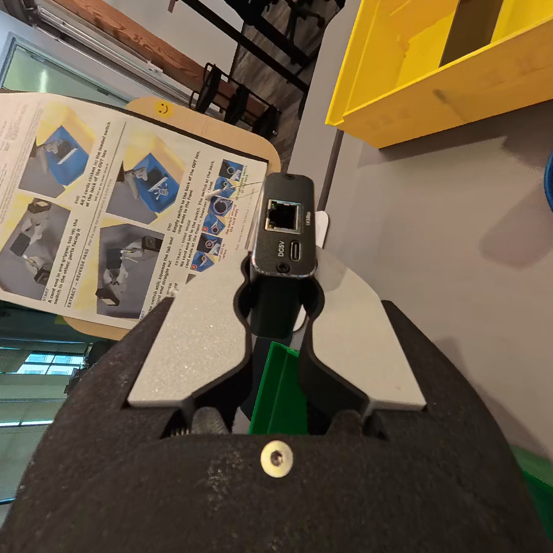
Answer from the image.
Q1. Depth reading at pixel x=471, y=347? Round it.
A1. 0.26 m

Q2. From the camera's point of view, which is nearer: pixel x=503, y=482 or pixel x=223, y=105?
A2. pixel x=503, y=482

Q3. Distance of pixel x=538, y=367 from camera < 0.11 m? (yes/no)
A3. no

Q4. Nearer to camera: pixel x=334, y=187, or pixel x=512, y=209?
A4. pixel x=512, y=209

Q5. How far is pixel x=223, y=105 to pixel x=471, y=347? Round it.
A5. 2.97 m

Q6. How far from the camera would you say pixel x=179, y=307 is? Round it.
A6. 0.09 m

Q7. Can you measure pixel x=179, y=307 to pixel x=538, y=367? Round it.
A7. 0.28 m

